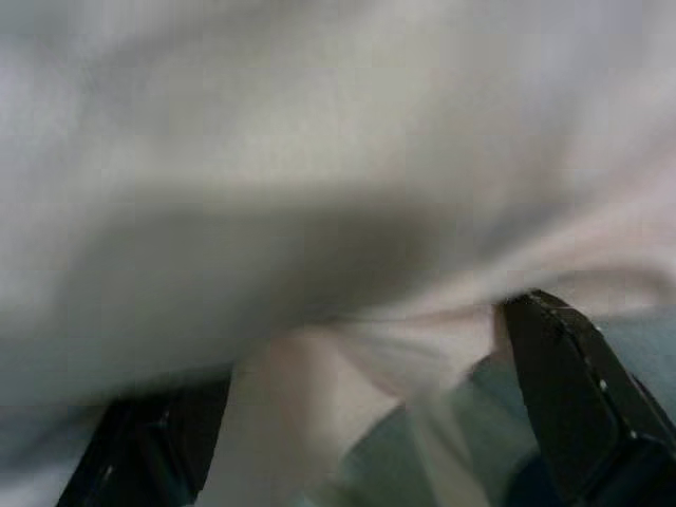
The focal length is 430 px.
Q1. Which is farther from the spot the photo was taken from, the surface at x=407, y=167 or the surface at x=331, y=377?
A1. I'd go with the surface at x=331, y=377.

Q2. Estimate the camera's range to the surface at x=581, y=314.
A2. I'd estimate 0.081 m.

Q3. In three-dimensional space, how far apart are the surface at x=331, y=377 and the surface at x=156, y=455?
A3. It comes to 0.039 m.

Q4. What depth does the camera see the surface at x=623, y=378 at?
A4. Close to 0.070 m.

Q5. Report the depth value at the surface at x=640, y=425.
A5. 0.063 m or so.

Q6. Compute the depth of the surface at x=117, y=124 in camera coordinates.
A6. About 0.061 m from the camera.

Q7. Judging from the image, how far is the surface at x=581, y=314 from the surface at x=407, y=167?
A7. Roughly 0.046 m.

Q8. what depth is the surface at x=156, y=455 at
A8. 0.068 m or so.

